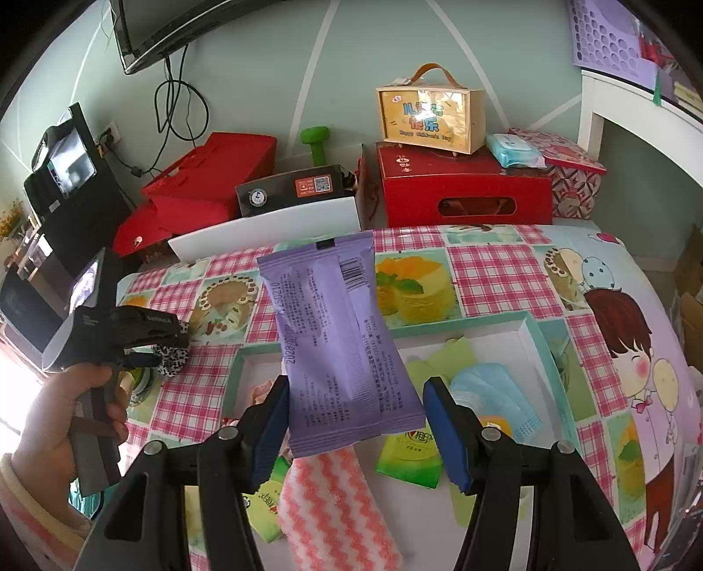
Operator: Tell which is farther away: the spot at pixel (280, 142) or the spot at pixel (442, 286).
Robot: The spot at pixel (280, 142).
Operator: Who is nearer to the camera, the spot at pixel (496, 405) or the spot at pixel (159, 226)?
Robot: The spot at pixel (496, 405).
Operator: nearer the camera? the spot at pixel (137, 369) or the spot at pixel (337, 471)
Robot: The spot at pixel (337, 471).
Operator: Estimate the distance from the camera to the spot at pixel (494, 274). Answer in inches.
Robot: Roughly 11 inches.
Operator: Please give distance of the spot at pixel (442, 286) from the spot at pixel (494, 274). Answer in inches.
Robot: Roughly 3 inches.
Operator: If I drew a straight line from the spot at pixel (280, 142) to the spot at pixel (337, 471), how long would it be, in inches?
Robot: Roughly 28 inches.
